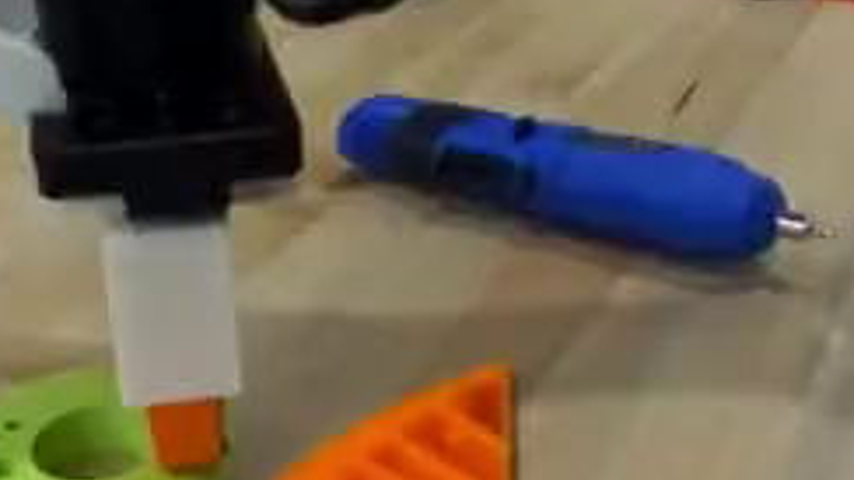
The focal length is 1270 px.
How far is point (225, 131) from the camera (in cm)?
31.9
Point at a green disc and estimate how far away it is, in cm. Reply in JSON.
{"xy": [68, 474], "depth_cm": 42.0}
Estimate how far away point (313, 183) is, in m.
0.598
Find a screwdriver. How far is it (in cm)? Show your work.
Pixel: (568, 176)
Edges: (336, 133), (813, 229)
Apparent size = √((813 - 336)² + (229 - 133)²) = 487 px
Real size ≈ 21.9 cm
Depth = focal length · real size / apparent size = 1270 · 21.9 / 487 = 57.1 cm
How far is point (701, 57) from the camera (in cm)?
74.4
